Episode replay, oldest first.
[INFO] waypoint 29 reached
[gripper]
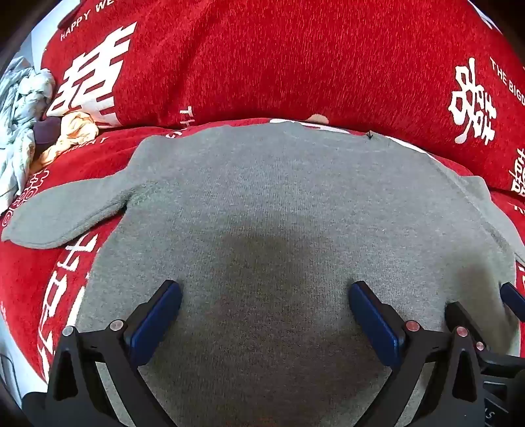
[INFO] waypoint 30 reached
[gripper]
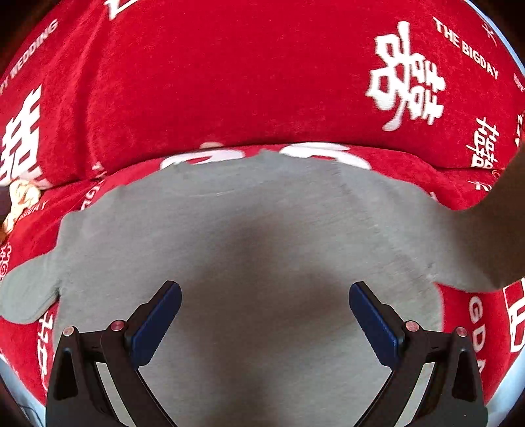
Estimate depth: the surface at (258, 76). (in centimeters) 21.5 centimeters.
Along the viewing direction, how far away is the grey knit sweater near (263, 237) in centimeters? 19.5 centimeters.
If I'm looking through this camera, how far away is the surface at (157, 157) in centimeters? 31.6 centimeters.
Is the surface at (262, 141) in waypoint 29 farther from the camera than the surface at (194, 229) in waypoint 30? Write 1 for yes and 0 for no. 1
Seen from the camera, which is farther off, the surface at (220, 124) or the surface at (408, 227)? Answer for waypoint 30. The surface at (220, 124).
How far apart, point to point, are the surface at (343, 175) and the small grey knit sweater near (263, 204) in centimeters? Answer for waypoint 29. 9.2 centimeters.
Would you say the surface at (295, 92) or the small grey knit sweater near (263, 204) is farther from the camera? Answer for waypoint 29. The surface at (295, 92).
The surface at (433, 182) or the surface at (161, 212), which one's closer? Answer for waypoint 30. The surface at (161, 212).
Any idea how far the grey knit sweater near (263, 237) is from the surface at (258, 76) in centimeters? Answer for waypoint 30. 20.9 centimeters.
